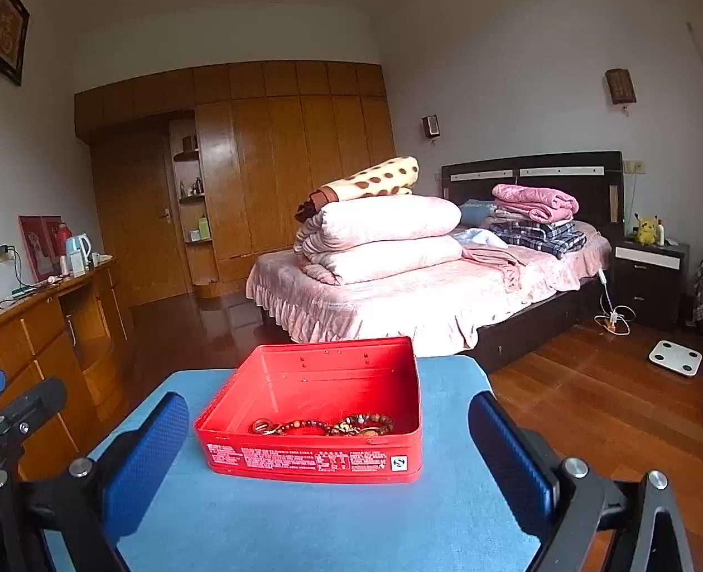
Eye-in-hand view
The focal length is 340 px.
<question>Measure how far the blue mat located at <307, 550> and the wooden floor located at <608, 399> are from each other.</question>
<answer>around 1.35 m</answer>
<question>Compare the depth of the wooden floor located at <608, 399> and the red tin box located at <318, 458>; which is closer to the camera?</question>
<answer>the red tin box</answer>
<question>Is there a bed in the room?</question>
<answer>Yes, there is.</answer>
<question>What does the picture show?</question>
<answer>A bedroom with a bed piled with folded bedding, wooden cabinets, and a red box of beaded jewelry on a blue surface between two gripper fingers.</answer>
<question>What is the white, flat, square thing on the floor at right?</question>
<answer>It looks like a bathroom scale.</answer>
<question>Could you tell me how far apart the red tin box located at <318, 458> and pixel <444, 238> really are?</question>
<answer>around 1.33 m</answer>
